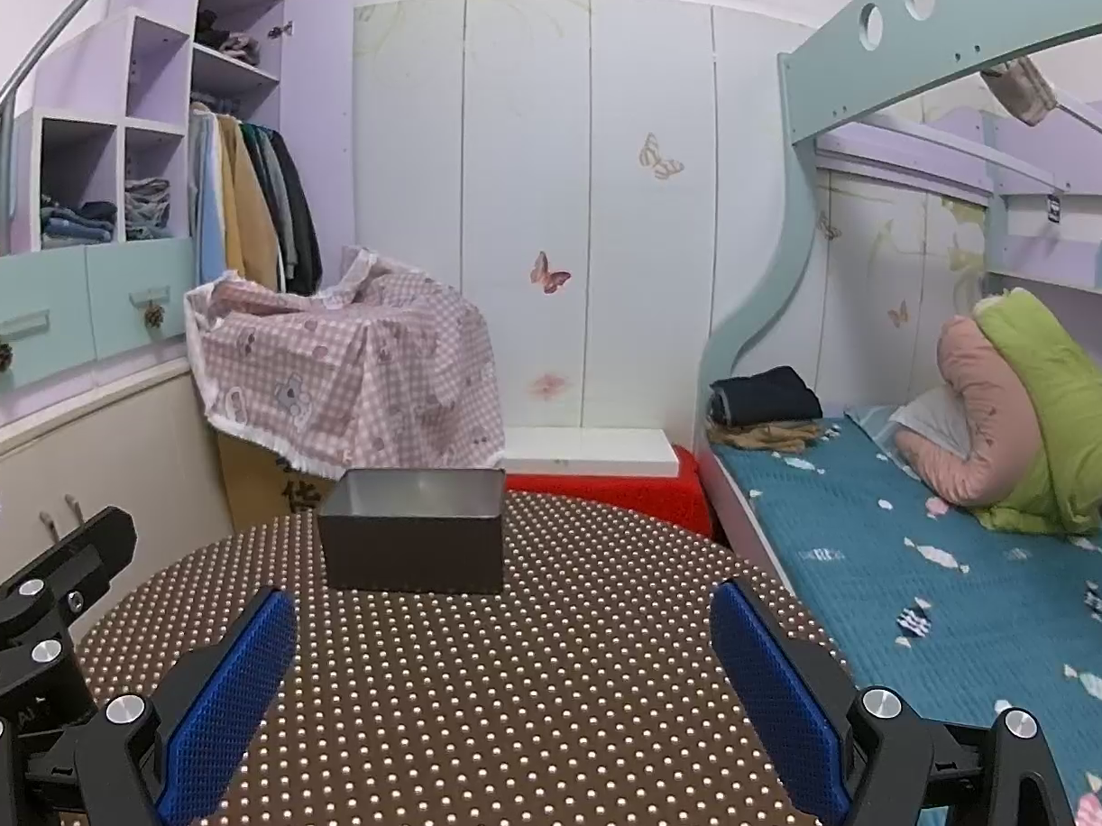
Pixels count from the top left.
The picture puts the round table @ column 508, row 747 at a depth of twenty-eight centimetres.
The dark grey open box is roughly fourteen centimetres across.
The teal sheet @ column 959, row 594 and the dark grey open box differ in depth, and the closer of them is the dark grey open box.
